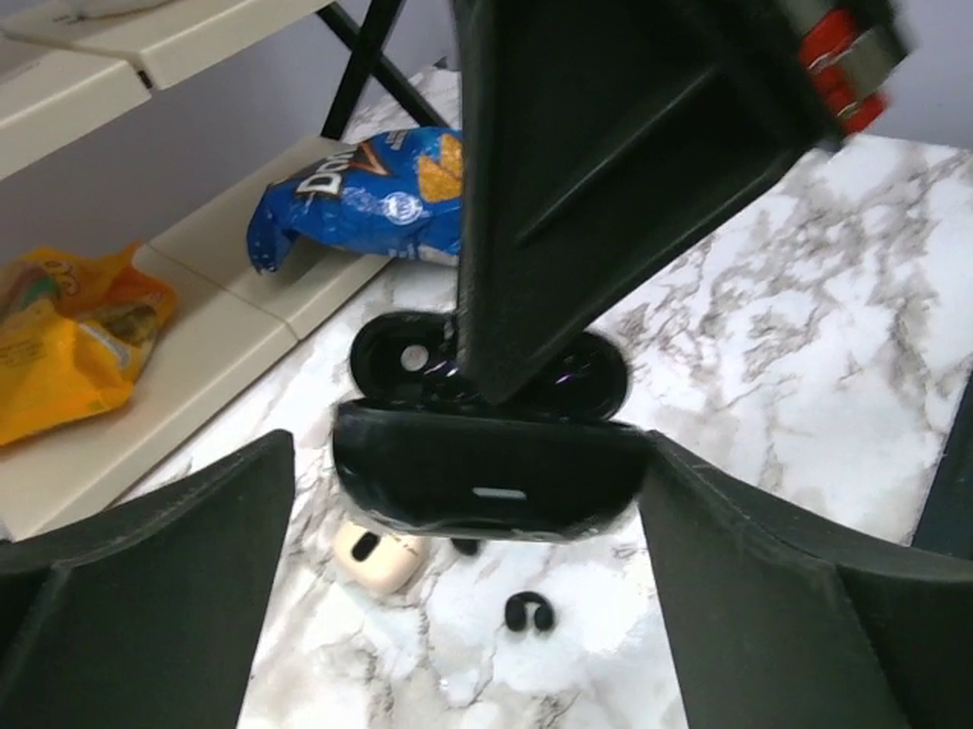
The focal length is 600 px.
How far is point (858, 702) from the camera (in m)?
0.064
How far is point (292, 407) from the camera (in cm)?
45.4
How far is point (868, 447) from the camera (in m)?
0.352
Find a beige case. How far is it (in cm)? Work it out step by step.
Location: (397, 555)
Edge pixels: (335, 551), (417, 568)
Apparent span = sqrt((417 - 335)^2 + (568 - 551)^2) = 84 px
True span: about 4.9 cm
Depth = focal length * true span / apparent span = 600 * 4.9 / 84 = 35.0 cm
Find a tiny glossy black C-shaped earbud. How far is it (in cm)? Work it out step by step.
Location: (514, 611)
Edge pixels: (505, 611), (554, 611)
Apparent span = 554 - 505 = 49 px
True span: about 2.6 cm
Depth = focal length * true span / apparent span = 600 * 2.6 / 49 = 31.8 cm
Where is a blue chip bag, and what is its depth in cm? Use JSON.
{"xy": [386, 196], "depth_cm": 46.2}
